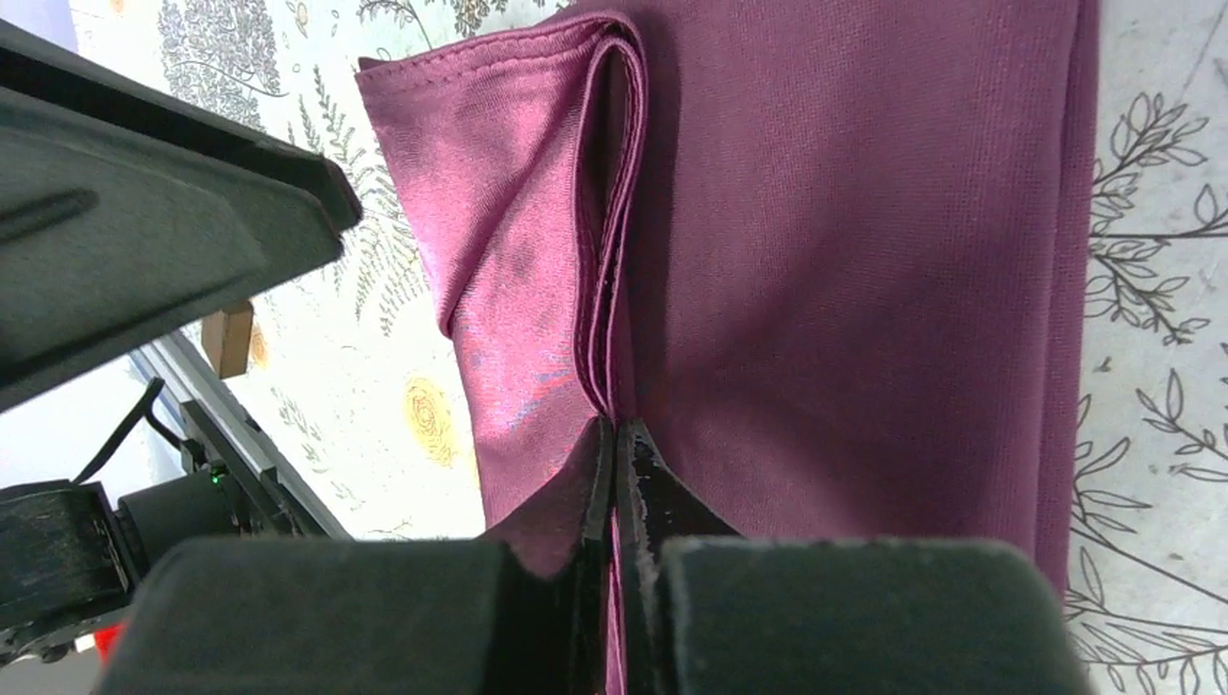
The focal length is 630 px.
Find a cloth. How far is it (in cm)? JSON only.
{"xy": [859, 184], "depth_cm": 11.2}
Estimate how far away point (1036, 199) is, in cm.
9.4
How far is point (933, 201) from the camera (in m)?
0.104
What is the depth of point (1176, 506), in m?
0.095
